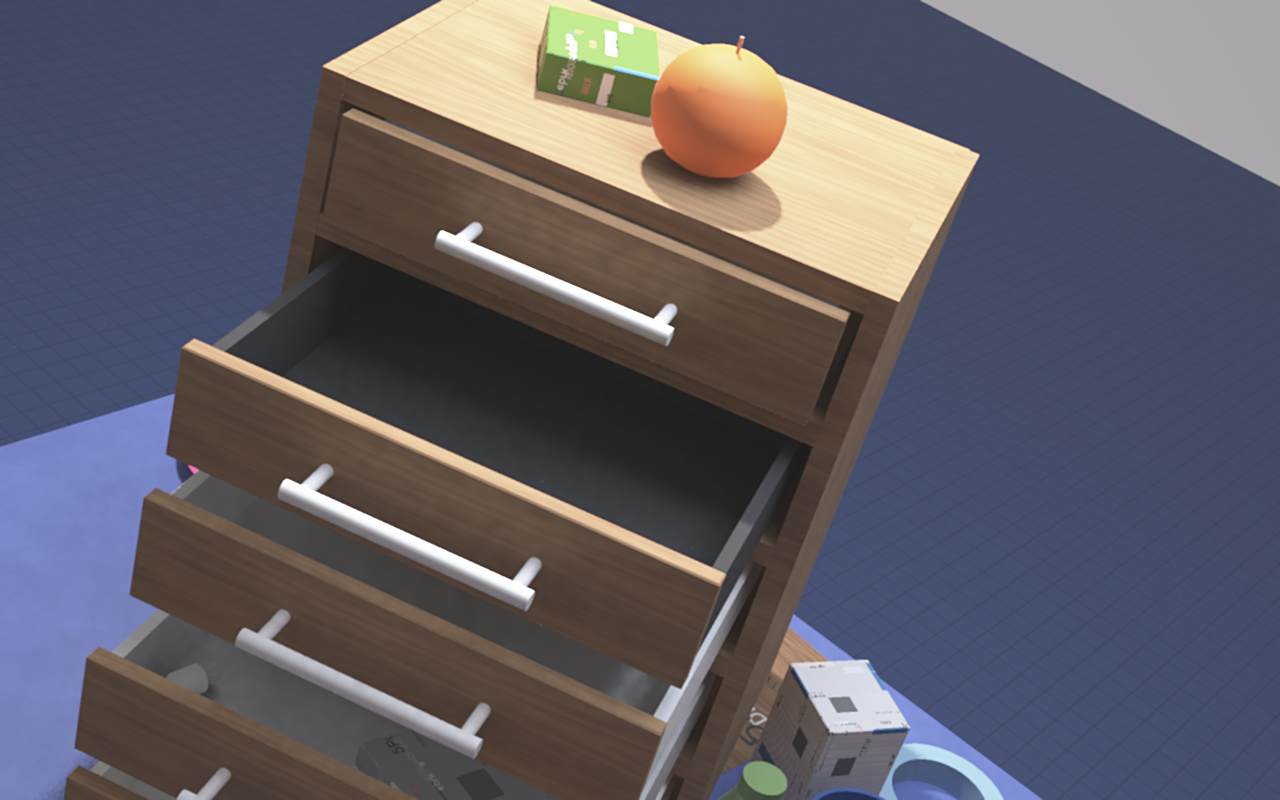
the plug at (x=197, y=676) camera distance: 108.1 centimeters
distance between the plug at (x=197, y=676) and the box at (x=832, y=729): 42.6 centimeters
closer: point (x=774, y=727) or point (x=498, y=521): point (x=498, y=521)
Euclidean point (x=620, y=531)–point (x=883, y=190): 31.8 centimeters
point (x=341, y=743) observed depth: 109.1 centimeters
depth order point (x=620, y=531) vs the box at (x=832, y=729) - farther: the box at (x=832, y=729)
